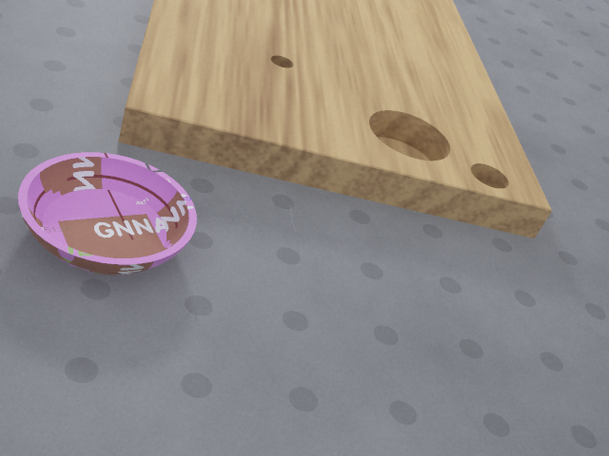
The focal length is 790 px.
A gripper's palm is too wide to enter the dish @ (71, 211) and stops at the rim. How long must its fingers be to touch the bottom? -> 0.9 centimeters
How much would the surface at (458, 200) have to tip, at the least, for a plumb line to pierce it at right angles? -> 90 degrees
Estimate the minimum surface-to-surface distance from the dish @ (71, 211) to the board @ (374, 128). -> 2.6 centimeters
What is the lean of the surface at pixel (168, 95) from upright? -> 90 degrees
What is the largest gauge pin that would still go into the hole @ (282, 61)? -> 1.1 centimeters
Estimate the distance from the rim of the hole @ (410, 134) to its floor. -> 1.4 centimeters
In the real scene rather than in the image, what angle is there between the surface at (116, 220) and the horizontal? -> 0 degrees
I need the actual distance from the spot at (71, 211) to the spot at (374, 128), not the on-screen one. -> 15.0 centimeters
